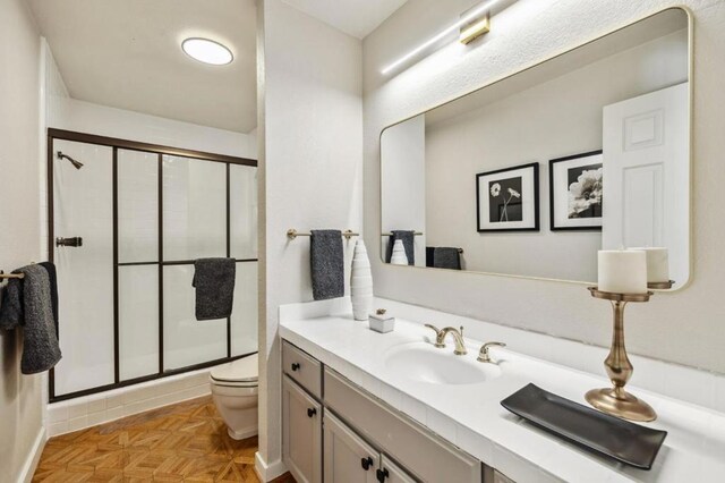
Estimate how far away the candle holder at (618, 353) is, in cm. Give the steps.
Edge pixels: (624, 293), (620, 418)
Actual size ≈ 31.8 cm
Size in the image = √((624 − 620)² + (418 − 293)²) = 125 px
Focal length ≈ 310 px
Distance = focal length × actual size ÷ size in the image = 310 × 31.8 ÷ 125 = 78.9 cm
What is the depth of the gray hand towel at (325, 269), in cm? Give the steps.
Edge pixels: (326, 229), (327, 299)
Actual size ≈ 39.3 cm
Size in the image = √((327 − 326)² + (299 − 229)²) = 70 px
Distance = focal length × actual size ÷ size in the image = 310 × 39.3 ÷ 70 = 174.0 cm
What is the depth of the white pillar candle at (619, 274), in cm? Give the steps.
Edge pixels: (597, 271), (647, 271)
Actual size ≈ 12.2 cm
Size in the image = 647 − 597 = 50 px
Distance = focal length × actual size ÷ size in the image = 310 × 12.2 ÷ 50 = 75.6 cm
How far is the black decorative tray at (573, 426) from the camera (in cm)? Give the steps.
Edge pixels: (504, 399), (658, 453)
Actual size ≈ 36.0 cm
Size in the image = √((658 − 504)² + (453 − 399)²) = 163 px
Distance = focal length × actual size ÷ size in the image = 310 × 36.0 ÷ 163 = 68.5 cm
